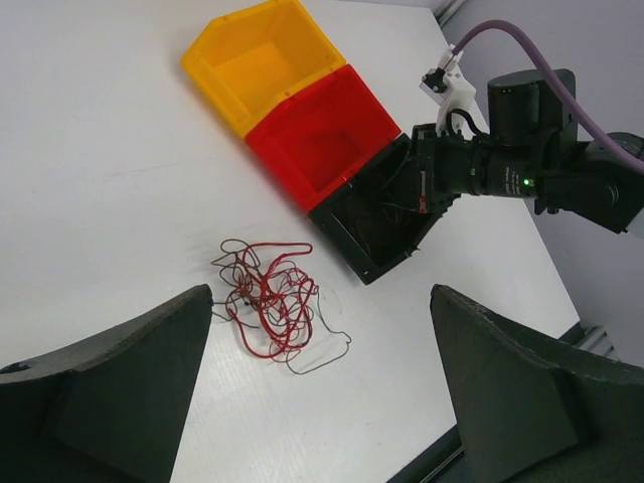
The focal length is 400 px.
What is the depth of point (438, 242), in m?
0.63
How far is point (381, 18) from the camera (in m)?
0.73
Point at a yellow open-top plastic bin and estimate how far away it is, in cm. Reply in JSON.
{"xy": [258, 54], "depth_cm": 56.4}
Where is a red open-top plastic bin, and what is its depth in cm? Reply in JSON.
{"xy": [316, 140], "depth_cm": 56.8}
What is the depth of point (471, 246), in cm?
66.5
